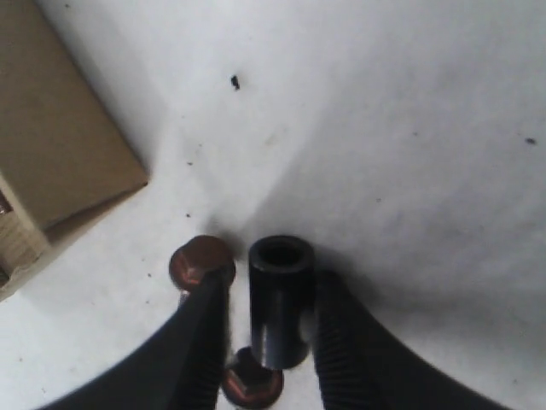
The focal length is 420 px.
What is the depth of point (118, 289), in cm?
17.7
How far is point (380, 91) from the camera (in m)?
0.09
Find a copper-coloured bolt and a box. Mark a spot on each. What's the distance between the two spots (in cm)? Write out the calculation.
Copper-coloured bolt: pixel (206, 254), depth: about 12.6 cm
Box: pixel (66, 161), depth: about 12.0 cm
Difference across the image: about 4.7 cm
Depth difference = 12.6 - 12.0 = 0.6 cm
Straight-line distance = sqrt(difference across the image^2 + depth difference^2) = sqrt(4.7^2 + 0.6^2) = 4.7 cm
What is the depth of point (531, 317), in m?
0.09
